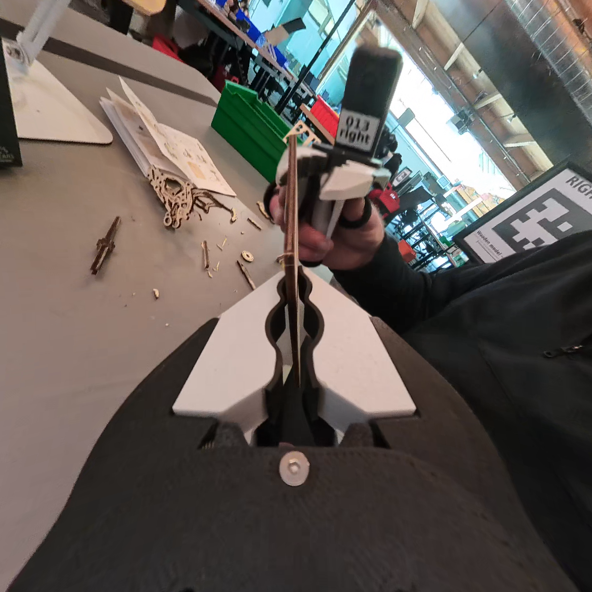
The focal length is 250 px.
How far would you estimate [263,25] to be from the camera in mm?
4316

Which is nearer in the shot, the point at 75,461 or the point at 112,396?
the point at 75,461

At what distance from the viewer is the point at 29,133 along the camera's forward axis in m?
0.266

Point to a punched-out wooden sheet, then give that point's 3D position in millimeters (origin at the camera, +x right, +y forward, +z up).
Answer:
[179,198], at (-154, 330, 129)

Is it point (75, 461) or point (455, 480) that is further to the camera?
point (75, 461)

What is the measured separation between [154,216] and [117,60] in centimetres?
44.4

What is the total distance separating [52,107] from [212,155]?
271mm

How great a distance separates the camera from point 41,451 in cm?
15.0

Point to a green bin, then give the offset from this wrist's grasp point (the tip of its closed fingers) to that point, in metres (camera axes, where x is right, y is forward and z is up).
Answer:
(249, 128), offset (-0.112, 0.451, 0.391)

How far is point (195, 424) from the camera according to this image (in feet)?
0.199

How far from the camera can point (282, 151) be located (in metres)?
0.613

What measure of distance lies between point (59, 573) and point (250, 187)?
618 mm

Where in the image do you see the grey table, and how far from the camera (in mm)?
[64, 320], 195 mm

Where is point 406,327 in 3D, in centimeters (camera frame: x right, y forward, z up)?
(18.9, 42.4, -5.4)

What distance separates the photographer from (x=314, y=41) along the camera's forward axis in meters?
4.777

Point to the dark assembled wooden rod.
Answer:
(104, 246)

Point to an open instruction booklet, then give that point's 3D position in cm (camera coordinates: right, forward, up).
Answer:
(166, 150), at (-19.1, 36.8, 21.5)

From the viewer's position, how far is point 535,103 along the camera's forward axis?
3.128 metres

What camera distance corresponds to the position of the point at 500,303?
297 mm

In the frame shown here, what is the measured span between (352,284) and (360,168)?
0.654ft

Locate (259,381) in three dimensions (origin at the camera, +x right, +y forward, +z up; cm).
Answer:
(-1.0, 7.1, -2.4)

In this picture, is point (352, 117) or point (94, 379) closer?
point (94, 379)
